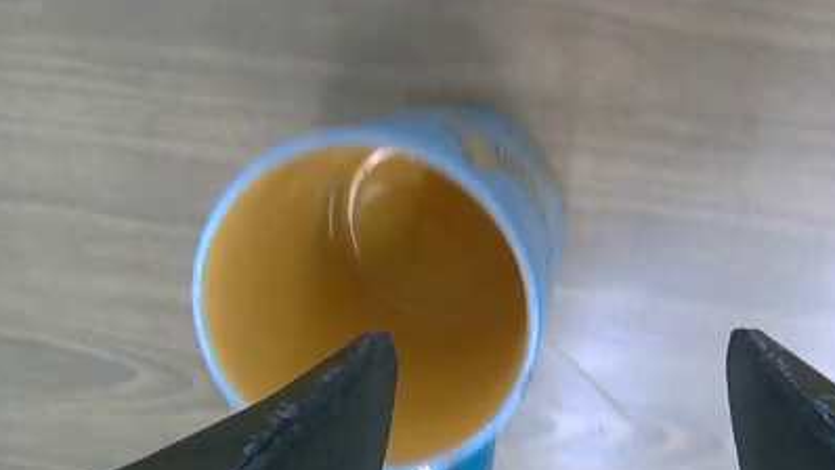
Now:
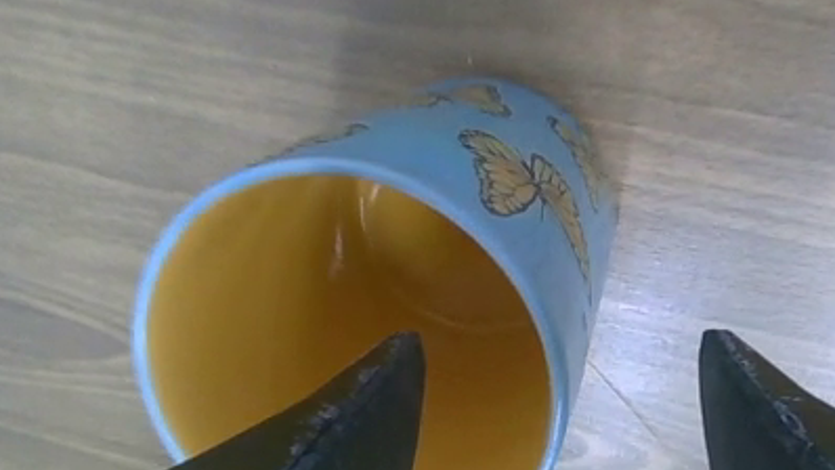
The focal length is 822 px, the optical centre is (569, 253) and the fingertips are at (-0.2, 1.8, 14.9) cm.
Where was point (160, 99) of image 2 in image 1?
[167, 144]
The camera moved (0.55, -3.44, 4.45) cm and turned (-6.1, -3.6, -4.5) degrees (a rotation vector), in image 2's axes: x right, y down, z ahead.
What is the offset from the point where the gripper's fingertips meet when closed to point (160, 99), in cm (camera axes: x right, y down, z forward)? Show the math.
Match in image 1: (167, 144)
Lens distortion: small
Without the rotation = (167, 144) rotated by (6.1, 3.6, 4.5) degrees = (234, 28)
Disparity in x = 234 - 160 = 74 px
Pixels from centre = 234 - 569 = -335 px
Depth = (focal length * move right - pixels from centre * move ahead) / disparity = (822 * 0.55 - (-335) * 4.45) / 74 = (452.1 - (-1490.75)) / 74 = 1942.85 / 74 = 26.3 cm
Right of the camera ≈ -13.3 cm
Down from the camera ≈ -5.0 cm
Offset = (right, down, depth) - fingertips = (-13.3, -5.0, 26.3) - (-0.2, 1.8, 14.9) = (-13.1, -6.8, 11.4) cm
Between the fingers? no
